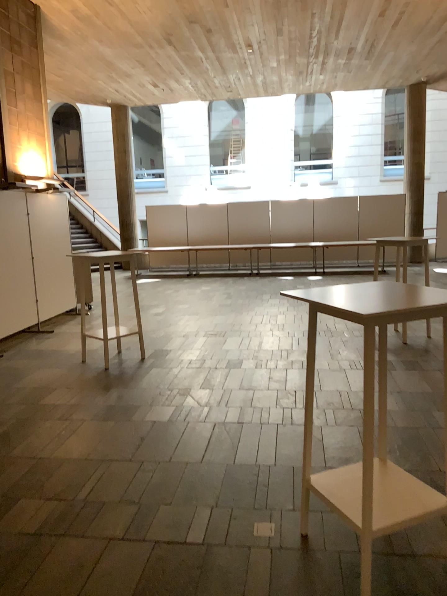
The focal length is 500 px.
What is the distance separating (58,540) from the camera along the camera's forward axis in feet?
7.84

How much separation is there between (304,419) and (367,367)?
0.48 m

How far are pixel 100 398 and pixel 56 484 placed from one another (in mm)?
1397

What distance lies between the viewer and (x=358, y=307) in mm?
1976

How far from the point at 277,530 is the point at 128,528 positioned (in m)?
0.74

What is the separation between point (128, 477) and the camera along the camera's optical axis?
117 inches

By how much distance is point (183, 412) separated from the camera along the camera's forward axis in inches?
154

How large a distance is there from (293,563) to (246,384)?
234 centimetres

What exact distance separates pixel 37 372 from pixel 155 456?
2294 millimetres

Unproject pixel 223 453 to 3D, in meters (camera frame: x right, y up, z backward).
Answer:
(0.01, -1.05, -3.21)

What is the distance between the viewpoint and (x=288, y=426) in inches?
142

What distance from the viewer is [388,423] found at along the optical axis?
353 cm

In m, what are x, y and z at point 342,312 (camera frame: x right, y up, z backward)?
(0.48, -0.08, -2.00)

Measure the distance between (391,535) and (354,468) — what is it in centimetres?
35

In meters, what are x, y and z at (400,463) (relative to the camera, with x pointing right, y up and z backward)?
(1.08, -1.04, -3.01)

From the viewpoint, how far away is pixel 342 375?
4.62 metres

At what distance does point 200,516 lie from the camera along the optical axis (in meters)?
2.55

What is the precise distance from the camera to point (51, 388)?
14.8ft
